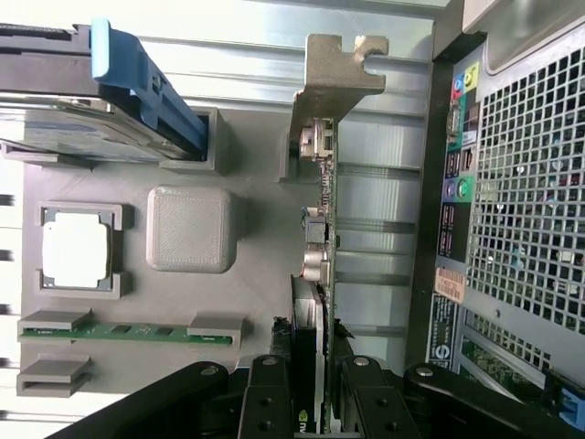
**Question:** Straight-line distance, the tray near (255, 210) to the silver bracket near (334, 74)?
**Answer:** 16.6 cm

**Question:** depth of the silver bracket near (334, 74)
**Answer:** 10.1 cm

**Question:** Of the surface at (18, 346) and the card near (324, 230), which lies nearer to the camera?
**Answer:** The card near (324, 230)

**Question:** the depth at the surface at (414, 31)?
**Answer:** 26.1 cm

